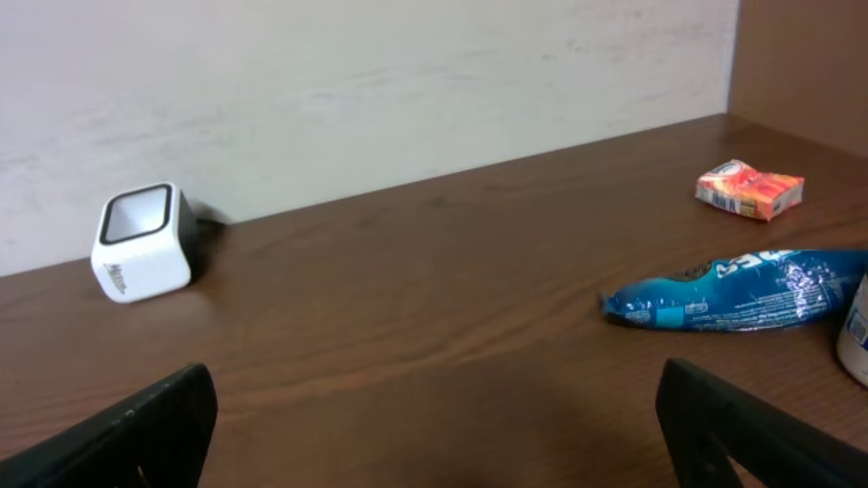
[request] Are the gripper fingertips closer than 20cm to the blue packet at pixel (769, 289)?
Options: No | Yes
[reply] No
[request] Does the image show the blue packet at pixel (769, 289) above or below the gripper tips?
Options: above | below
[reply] above
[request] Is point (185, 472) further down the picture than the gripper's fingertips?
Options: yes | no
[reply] yes
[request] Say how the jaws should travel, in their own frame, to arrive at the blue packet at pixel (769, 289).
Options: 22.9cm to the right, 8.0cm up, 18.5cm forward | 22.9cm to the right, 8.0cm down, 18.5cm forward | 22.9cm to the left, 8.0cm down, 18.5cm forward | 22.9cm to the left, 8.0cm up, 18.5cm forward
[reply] 22.9cm to the right, 8.0cm down, 18.5cm forward
